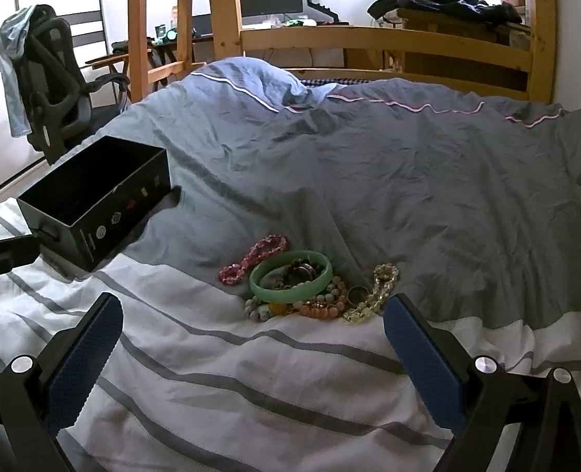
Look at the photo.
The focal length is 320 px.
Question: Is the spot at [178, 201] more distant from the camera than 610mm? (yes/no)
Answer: No

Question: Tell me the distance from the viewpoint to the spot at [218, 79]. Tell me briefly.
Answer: About 646mm from the camera.

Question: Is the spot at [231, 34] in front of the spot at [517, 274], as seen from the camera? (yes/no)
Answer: No

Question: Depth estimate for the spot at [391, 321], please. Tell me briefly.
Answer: Depth: 108mm.

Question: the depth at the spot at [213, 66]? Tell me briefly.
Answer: Its depth is about 687mm.

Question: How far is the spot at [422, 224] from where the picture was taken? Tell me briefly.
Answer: About 329mm from the camera.

